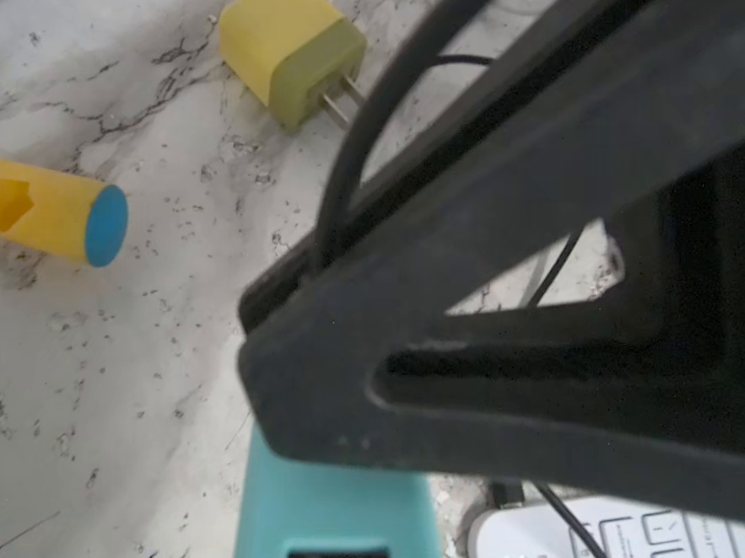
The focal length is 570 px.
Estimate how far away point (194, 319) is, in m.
0.203
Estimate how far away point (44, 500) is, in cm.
17.7
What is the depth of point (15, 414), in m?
0.183
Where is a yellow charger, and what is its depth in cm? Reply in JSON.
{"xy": [289, 42], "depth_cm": 21.4}
